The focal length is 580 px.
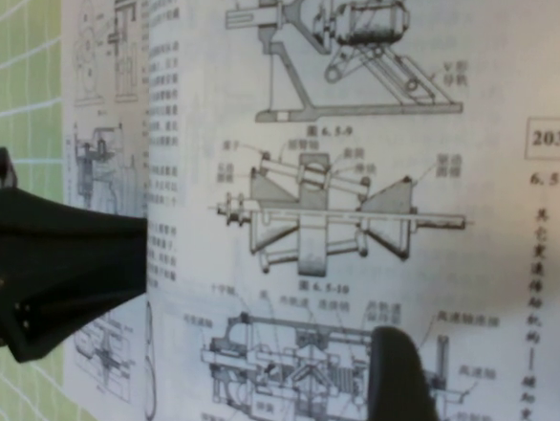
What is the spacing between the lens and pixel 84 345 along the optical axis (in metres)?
0.321

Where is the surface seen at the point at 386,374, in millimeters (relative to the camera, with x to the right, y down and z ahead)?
(18, 27, 96)

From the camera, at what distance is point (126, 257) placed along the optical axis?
23.2cm

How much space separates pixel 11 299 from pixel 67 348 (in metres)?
0.128

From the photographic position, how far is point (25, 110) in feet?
1.340

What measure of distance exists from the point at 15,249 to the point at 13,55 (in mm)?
251

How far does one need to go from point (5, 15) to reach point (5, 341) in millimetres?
298

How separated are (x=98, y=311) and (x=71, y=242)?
0.124ft

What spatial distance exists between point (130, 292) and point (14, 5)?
0.911ft

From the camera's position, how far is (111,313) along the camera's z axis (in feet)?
0.952

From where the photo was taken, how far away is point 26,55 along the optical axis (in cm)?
39.9

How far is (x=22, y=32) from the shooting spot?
405mm

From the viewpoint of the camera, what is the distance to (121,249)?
229 mm

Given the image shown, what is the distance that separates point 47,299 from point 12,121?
0.250 meters

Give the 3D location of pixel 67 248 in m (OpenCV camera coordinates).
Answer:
(-0.084, 0.015, 0.228)

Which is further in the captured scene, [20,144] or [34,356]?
[20,144]

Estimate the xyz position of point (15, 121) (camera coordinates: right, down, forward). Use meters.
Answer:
(-0.195, -0.066, 0.430)

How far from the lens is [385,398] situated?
8.9 centimetres

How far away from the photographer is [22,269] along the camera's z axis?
224 mm
